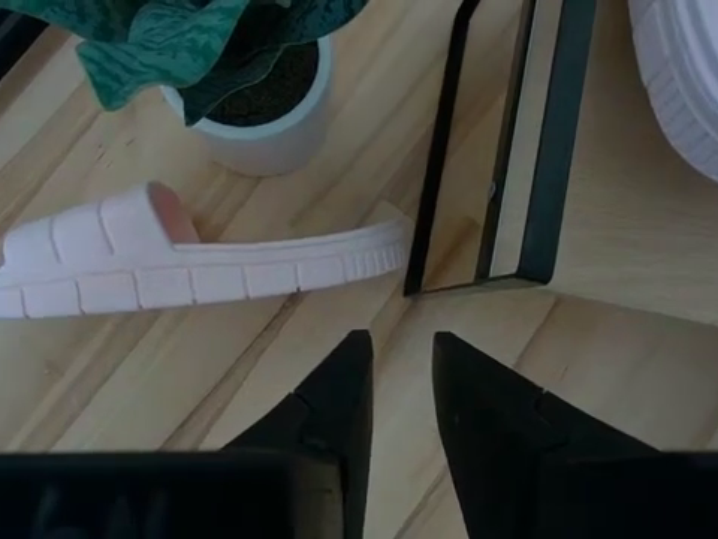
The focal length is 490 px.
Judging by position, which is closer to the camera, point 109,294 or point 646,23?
point 646,23

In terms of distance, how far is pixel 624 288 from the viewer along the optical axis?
0.594 ft

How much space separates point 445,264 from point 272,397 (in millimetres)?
144

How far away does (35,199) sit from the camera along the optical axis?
31.6 centimetres

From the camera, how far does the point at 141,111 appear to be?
326 mm

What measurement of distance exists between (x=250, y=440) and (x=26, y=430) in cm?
32.2

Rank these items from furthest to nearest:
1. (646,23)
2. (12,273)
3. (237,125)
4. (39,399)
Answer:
(39,399) → (237,125) → (12,273) → (646,23)

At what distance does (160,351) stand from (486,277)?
22.7 centimetres

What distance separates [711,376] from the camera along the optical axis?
33.1 cm

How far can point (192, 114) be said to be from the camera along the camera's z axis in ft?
0.48

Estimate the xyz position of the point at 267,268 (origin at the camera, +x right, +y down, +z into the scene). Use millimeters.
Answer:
(-45, 0, 239)

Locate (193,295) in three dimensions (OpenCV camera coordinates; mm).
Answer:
(-79, 13, 232)

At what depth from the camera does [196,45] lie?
0.380 ft

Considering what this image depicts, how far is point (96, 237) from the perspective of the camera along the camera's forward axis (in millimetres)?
222

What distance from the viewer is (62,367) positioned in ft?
1.01

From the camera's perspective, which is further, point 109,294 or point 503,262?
point 109,294

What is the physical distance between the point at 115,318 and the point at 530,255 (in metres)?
0.27
